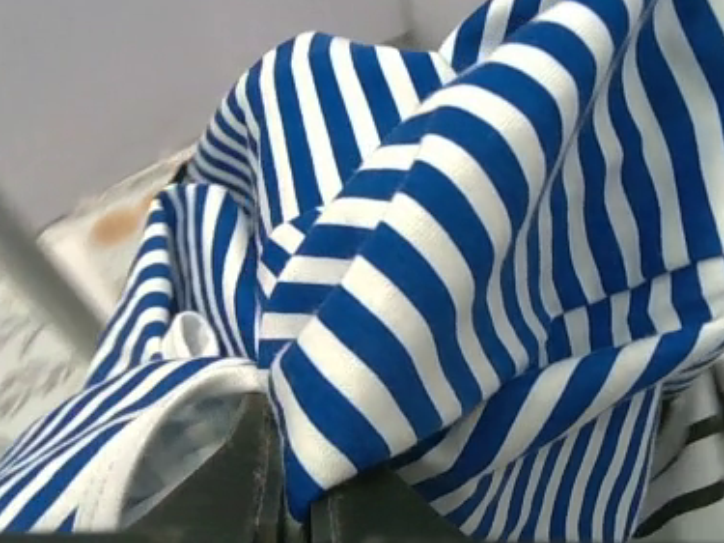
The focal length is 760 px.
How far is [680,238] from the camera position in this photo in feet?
0.441

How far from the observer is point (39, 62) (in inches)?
21.52

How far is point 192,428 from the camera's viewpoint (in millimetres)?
115

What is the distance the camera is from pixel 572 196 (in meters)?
0.130

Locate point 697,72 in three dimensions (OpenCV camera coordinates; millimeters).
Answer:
(57, -34, 134)

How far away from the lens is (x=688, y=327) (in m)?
0.130

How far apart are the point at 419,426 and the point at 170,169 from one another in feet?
1.886

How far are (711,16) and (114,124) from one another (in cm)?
54.7

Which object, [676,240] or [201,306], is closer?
[676,240]

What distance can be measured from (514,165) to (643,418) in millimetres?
73

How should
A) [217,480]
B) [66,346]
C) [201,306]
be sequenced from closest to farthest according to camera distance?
[217,480], [201,306], [66,346]

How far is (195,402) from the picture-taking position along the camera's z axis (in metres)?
0.116

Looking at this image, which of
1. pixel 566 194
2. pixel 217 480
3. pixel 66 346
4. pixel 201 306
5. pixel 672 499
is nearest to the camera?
pixel 217 480

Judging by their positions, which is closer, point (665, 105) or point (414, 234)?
point (414, 234)

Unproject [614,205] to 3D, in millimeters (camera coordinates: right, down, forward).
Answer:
(43, -11, 134)

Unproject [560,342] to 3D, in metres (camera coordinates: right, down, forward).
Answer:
(0.032, 0.012, 0.127)

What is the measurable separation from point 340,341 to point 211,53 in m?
0.562

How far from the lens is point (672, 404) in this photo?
0.766 feet

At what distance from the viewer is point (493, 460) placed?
0.116 meters

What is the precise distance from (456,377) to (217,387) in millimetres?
38

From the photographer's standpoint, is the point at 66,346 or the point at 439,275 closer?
the point at 439,275

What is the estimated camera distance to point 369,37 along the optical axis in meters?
0.677
